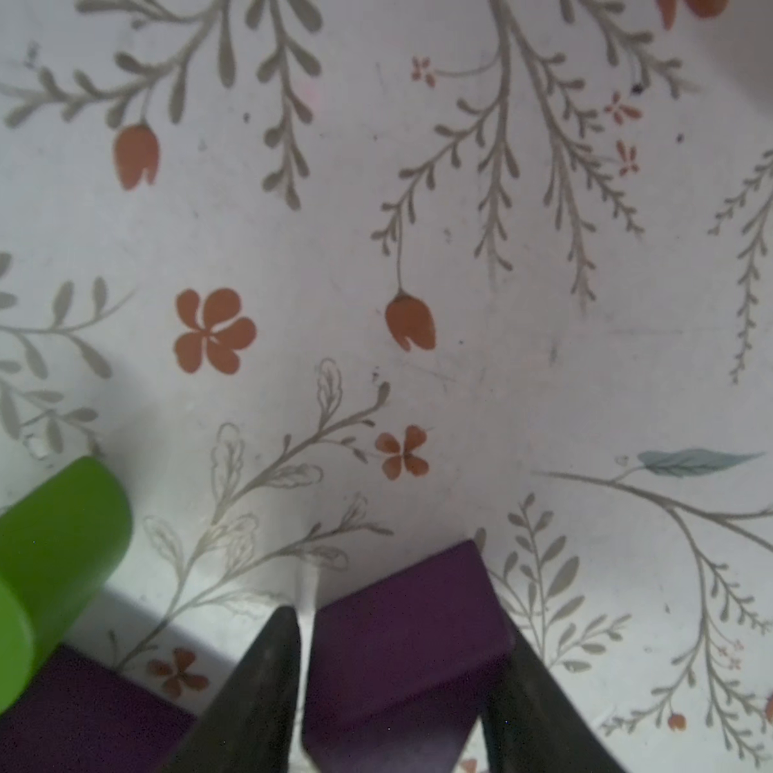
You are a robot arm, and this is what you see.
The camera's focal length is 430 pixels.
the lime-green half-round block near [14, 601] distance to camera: 6.8 cm
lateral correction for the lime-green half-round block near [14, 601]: 6.0 cm to the left
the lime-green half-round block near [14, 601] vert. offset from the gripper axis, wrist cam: 2.9 cm up
